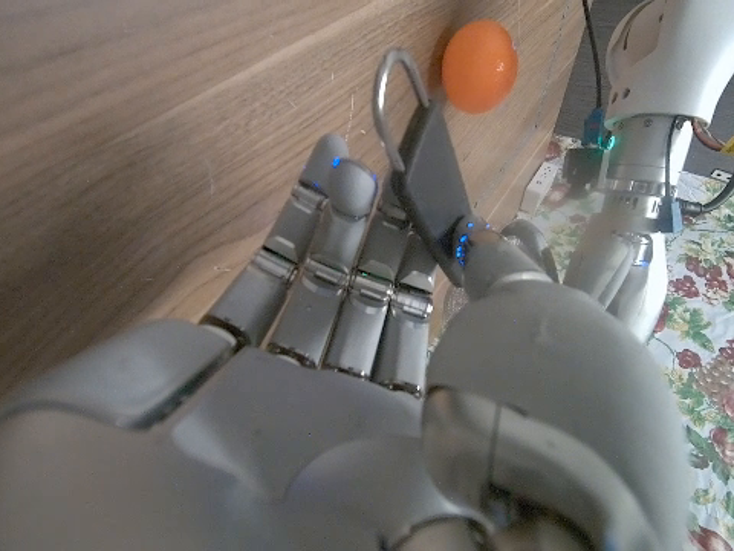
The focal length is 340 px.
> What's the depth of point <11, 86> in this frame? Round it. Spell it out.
Thirteen centimetres
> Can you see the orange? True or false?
True
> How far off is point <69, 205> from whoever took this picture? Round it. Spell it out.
Sixteen centimetres
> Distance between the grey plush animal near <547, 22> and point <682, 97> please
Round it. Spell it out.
Grey plush animal not visible
